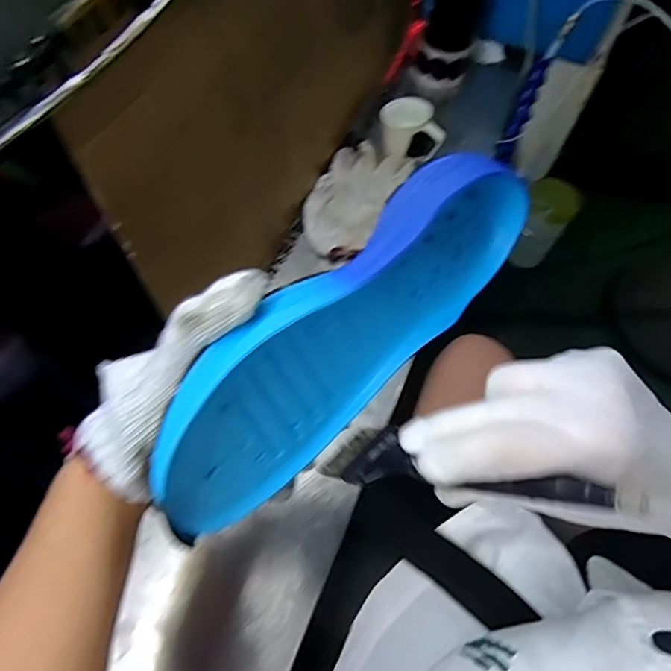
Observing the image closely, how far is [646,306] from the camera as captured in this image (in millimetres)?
1412

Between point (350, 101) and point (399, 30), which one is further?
point (399, 30)

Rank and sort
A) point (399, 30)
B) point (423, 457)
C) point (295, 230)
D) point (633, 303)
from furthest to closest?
point (633, 303) → point (399, 30) → point (295, 230) → point (423, 457)

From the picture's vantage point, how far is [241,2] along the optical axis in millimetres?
392

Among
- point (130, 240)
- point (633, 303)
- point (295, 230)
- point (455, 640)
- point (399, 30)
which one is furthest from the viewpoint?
point (633, 303)

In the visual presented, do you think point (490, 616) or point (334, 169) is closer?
point (490, 616)

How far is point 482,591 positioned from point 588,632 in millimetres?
110

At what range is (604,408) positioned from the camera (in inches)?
8.52

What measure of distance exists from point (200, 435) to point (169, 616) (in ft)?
1.00

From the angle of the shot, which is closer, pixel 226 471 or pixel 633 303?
pixel 226 471

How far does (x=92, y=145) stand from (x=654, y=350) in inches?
60.67

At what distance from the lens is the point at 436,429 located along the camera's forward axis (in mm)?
244

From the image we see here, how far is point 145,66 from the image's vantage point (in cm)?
32.4

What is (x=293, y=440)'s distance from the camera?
30.1 centimetres

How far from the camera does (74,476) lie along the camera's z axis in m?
0.26

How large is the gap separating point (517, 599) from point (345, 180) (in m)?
0.51

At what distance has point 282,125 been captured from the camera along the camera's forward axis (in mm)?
538

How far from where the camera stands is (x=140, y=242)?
37.7 centimetres

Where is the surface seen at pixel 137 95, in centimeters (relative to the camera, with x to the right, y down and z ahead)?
(-13.0, -15.7, 32.7)

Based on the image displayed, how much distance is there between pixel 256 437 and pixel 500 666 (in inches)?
6.38

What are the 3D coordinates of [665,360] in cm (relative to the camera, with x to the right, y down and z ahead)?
(92.9, 7.0, 140.5)

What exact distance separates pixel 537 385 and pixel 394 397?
307mm

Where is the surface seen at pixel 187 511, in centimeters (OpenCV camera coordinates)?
(-7.3, 8.7, 24.6)
